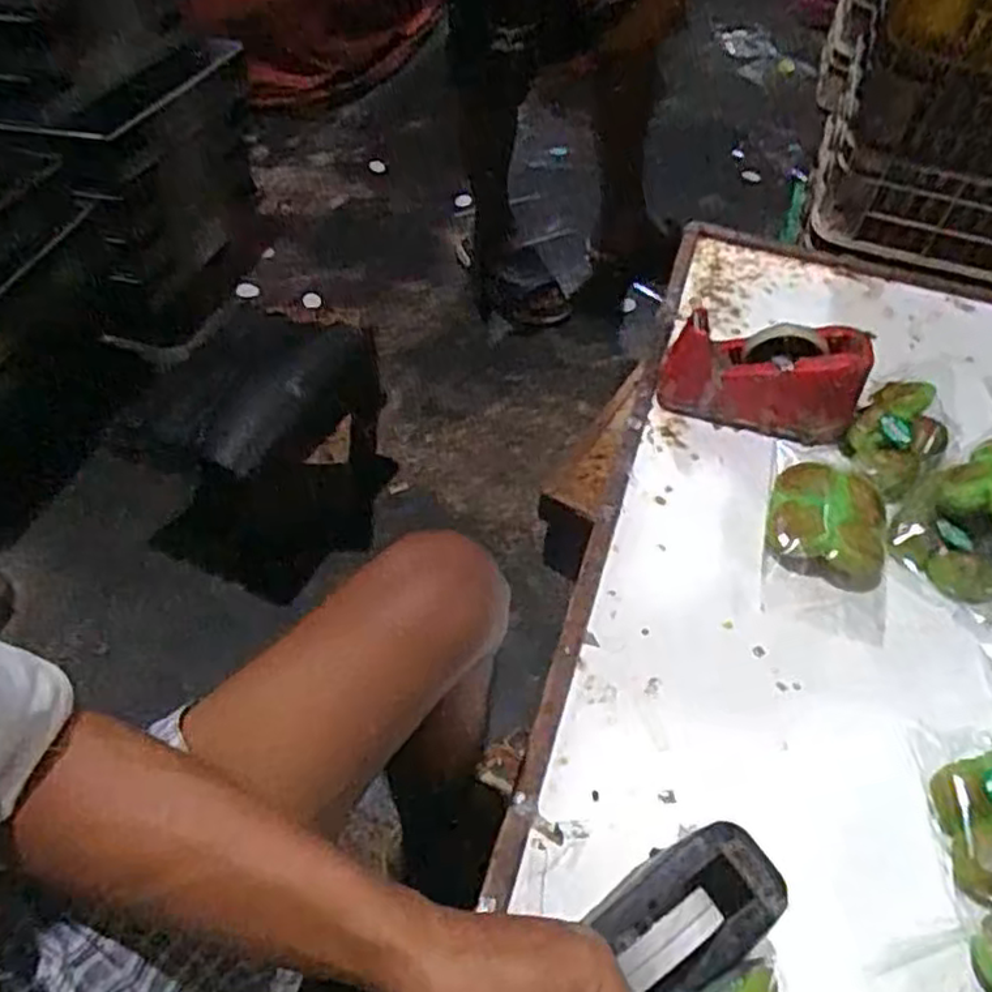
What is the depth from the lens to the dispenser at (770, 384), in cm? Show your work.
Edges: (667, 349), (862, 393)
True size parallel to the image plane ≈ 21.2 cm
Size in the image = √((862 − 667)² + (393 − 349)²) = 200 px
Focal length ≈ 810 px
Distance from the camera = focal length × true size ÷ size in the image = 810 × 21.2 ÷ 200 = 85.9 cm
